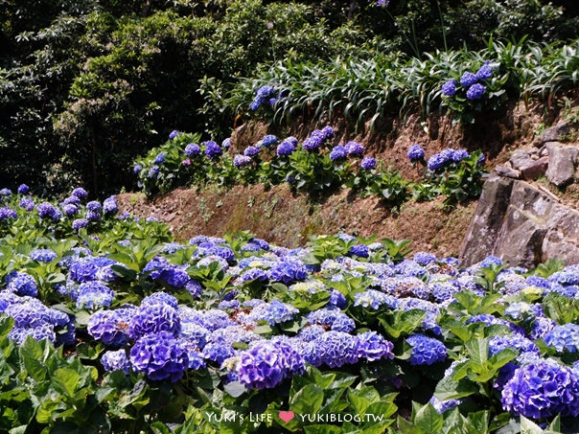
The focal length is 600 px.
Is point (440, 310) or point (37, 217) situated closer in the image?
point (440, 310)

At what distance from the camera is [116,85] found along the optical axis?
9.33m

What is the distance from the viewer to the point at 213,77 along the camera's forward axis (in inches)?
392

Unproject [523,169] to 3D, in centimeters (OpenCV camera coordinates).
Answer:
(202, -41, 519)

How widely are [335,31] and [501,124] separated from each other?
5.45 meters

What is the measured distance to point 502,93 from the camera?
5766 mm

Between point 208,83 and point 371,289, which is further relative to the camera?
point 208,83

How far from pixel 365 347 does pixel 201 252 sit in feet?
5.21

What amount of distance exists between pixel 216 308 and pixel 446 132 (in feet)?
13.6

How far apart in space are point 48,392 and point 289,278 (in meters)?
1.31

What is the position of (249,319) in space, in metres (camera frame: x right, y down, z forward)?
(-0.16, 0.42, 2.45)

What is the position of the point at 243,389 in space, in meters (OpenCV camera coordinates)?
(-0.15, 0.54, 1.90)

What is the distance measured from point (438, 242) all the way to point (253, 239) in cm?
200

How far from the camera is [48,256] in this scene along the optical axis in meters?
3.11

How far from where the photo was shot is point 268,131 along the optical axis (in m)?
7.99

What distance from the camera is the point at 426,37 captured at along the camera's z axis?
1258 centimetres

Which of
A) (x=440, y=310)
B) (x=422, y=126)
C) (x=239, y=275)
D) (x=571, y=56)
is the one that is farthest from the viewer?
(x=422, y=126)

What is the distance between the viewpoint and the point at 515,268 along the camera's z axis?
12.3 feet

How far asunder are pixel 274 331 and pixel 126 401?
0.66 metres

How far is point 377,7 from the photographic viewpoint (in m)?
12.7

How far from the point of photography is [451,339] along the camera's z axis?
229 cm

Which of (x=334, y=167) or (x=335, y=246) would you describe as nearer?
(x=335, y=246)

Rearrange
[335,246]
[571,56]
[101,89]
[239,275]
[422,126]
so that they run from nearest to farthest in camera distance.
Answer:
[239,275]
[335,246]
[571,56]
[422,126]
[101,89]
